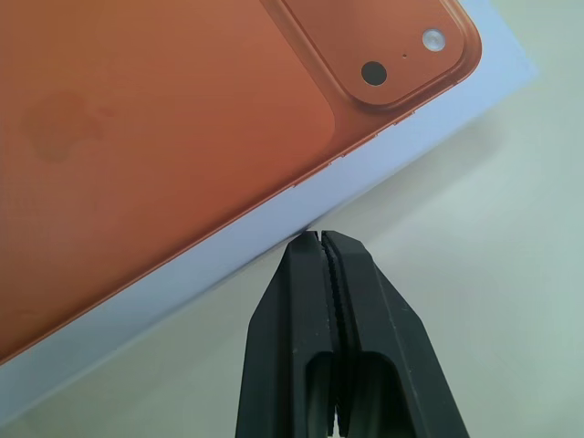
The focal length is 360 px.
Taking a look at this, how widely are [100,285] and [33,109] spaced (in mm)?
48

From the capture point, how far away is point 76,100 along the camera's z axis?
0.302ft

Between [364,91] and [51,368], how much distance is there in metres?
0.102

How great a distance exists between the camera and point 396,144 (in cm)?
9.1

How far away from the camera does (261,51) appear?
0.100m

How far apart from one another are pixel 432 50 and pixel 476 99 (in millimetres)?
18

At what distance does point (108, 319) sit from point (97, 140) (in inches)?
1.79

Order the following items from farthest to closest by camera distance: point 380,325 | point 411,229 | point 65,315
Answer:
point 411,229
point 65,315
point 380,325

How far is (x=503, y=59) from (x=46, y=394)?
5.51 inches

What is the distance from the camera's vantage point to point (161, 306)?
8.1 centimetres

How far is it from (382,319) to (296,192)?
37 millimetres

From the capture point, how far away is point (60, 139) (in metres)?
0.091

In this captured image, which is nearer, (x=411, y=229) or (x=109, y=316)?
(x=109, y=316)

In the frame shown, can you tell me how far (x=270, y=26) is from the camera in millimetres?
101

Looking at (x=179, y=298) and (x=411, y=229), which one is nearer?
(x=179, y=298)

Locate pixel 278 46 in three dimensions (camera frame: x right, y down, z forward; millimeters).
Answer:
(-2, -48, 100)

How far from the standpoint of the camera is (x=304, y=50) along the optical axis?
10.1 cm

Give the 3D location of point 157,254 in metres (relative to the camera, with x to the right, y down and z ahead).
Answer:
(-0.033, 0.009, 0.090)

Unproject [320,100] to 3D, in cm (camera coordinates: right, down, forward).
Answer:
(0.9, -3.3, 10.0)

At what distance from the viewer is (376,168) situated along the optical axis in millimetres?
90

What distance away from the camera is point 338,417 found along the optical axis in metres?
0.067

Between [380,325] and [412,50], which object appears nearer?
[380,325]

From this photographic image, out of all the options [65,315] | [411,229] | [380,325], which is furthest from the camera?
[411,229]
